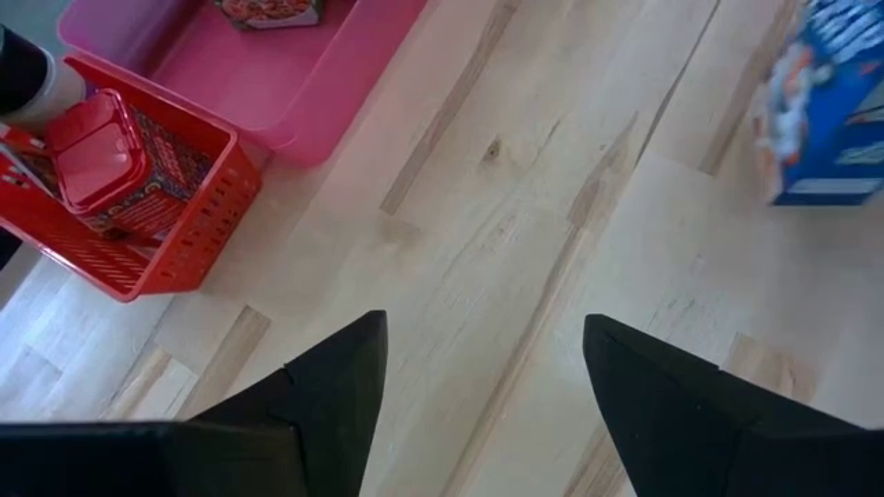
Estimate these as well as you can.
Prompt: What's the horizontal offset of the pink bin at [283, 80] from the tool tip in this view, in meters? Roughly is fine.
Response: Left by 0.13 m

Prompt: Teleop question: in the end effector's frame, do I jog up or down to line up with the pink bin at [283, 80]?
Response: Up

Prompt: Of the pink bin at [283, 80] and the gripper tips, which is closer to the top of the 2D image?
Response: The pink bin at [283, 80]

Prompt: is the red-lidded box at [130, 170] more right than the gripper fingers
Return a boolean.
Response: False

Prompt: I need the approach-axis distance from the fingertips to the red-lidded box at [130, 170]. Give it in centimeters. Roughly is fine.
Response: 13 cm

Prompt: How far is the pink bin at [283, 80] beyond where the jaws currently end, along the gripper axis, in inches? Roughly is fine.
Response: 10 in

